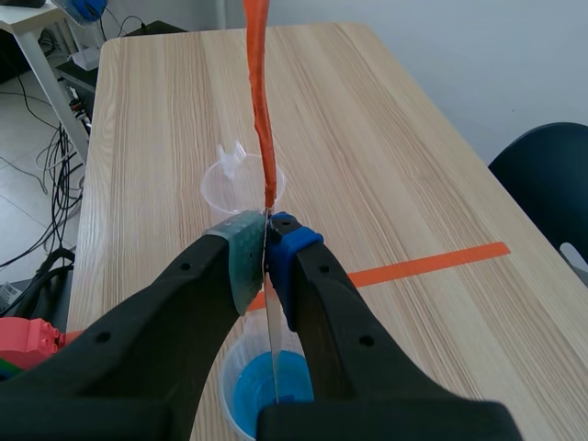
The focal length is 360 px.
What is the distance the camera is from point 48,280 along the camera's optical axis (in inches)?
25.40

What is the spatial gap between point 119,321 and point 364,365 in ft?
0.15

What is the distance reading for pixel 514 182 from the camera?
0.59 m

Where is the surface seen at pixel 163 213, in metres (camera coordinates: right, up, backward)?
(-0.184, 0.007, -0.486)

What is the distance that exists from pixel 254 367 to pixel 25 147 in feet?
5.96

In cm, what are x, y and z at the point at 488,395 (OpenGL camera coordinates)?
(18.8, -17.7, -35.5)

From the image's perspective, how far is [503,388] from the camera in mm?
361

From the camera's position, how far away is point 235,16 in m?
1.44

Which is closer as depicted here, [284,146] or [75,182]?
[284,146]

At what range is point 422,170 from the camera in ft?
1.84

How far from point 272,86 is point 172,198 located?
0.32 m

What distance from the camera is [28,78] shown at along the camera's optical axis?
76.15 inches

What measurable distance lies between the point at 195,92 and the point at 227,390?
54.3 centimetres

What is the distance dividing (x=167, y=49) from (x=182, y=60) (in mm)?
57

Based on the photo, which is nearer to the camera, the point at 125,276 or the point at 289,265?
the point at 289,265

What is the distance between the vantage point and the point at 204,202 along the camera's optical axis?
1.643ft

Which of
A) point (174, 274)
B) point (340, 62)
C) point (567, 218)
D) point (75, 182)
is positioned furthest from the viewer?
point (75, 182)

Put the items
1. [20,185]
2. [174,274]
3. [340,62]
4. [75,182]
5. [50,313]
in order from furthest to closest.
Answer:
1. [20,185]
2. [75,182]
3. [340,62]
4. [50,313]
5. [174,274]

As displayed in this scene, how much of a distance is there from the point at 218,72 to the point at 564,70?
74.7 cm

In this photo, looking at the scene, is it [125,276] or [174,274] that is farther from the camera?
[125,276]

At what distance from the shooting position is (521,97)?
87.3 cm

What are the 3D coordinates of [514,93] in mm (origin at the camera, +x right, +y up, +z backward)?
(531, 310, -878)

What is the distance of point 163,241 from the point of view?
0.46 m
